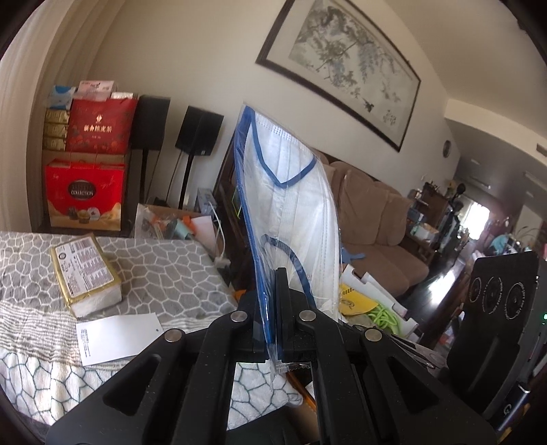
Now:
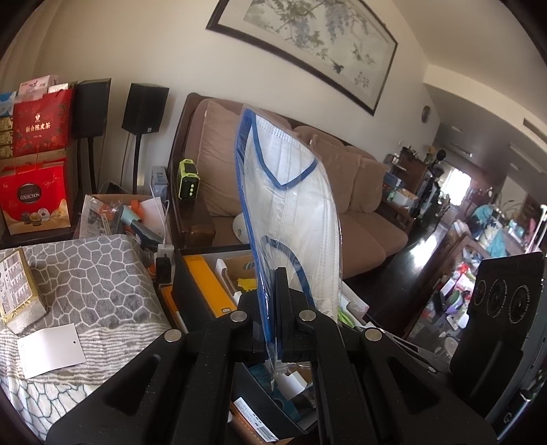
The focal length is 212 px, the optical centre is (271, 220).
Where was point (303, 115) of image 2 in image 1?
[338, 152]
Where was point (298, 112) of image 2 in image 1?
[333, 148]
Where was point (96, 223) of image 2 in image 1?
[149, 231]
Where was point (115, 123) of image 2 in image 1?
[169, 141]
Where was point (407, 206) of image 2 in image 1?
[428, 240]
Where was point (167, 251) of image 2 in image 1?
[225, 263]
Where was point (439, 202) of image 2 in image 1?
[459, 236]
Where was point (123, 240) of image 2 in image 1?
[197, 246]
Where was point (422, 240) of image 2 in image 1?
[442, 275]
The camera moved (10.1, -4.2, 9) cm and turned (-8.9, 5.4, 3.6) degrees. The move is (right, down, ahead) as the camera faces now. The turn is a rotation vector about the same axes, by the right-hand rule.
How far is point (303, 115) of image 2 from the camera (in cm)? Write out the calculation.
Same point in image 1: (338, 152)
Lens distortion: too large to triangulate
Depth by eye ≈ 137.7 cm
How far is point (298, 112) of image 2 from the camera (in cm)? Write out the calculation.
Same point in image 1: (333, 148)
Lens distortion: too large to triangulate
Depth by eye ≈ 134.2 cm
